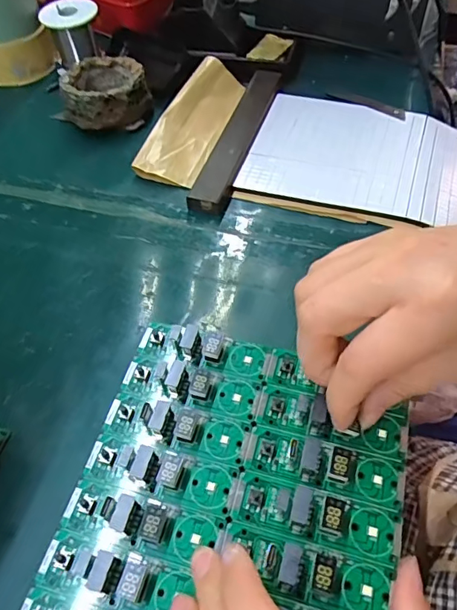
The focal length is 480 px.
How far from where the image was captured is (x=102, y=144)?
1.597 ft

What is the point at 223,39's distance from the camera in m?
0.509

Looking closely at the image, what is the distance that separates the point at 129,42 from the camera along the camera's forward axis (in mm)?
547

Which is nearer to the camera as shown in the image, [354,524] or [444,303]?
[444,303]

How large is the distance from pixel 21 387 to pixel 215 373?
16.5cm

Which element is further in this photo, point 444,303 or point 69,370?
point 69,370

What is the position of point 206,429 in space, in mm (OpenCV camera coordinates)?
(-10, 58, 226)

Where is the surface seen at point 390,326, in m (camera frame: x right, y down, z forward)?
(0.061, 0.008, 0.183)

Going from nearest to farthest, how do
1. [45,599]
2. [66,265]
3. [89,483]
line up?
[45,599] < [89,483] < [66,265]

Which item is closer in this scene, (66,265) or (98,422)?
(98,422)

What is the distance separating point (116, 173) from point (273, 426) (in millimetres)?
319

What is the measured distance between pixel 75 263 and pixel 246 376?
0.218 meters

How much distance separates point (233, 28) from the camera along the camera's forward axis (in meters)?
0.520

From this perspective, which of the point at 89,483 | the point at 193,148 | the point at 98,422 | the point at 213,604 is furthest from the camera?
the point at 193,148

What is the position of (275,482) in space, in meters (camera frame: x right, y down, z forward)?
(0.021, 0.077, 0.211)

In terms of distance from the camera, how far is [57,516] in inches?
11.42

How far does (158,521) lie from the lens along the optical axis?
20.4 centimetres

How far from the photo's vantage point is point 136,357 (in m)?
0.250

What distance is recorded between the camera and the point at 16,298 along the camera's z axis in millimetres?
379

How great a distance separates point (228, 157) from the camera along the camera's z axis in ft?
1.476

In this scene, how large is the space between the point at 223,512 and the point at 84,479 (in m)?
0.064

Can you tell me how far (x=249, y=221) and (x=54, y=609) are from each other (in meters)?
0.310

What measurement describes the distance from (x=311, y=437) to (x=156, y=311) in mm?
182
